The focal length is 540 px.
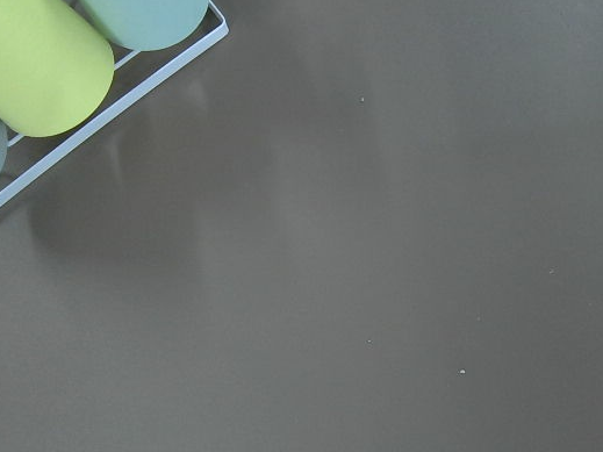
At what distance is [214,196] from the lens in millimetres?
392

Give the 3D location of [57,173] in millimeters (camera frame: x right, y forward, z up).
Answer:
(-175, 397, 37)

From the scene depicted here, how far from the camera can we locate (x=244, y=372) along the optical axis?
0.376m

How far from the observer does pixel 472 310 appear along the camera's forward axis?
1.238 ft

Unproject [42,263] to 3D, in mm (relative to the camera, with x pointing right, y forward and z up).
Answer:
(-182, 389, -26)

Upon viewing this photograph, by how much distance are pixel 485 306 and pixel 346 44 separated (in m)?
0.217

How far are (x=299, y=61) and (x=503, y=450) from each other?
314mm

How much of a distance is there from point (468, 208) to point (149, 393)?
259 millimetres

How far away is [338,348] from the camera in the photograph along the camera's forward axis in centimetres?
37.6

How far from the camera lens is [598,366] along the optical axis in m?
0.370

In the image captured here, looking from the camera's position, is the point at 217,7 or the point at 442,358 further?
the point at 217,7

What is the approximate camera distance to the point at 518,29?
1.320 feet

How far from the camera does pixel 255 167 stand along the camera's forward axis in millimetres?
394

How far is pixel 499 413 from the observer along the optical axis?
0.368 m

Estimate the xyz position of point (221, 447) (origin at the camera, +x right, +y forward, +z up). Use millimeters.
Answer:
(-55, 370, -151)

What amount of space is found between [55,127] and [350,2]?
0.230 meters

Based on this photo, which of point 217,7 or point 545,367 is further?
point 217,7

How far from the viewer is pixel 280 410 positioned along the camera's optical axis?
37.2cm

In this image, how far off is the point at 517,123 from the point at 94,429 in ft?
1.212

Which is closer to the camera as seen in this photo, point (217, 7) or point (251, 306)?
point (251, 306)

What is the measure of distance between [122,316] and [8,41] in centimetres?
19.2
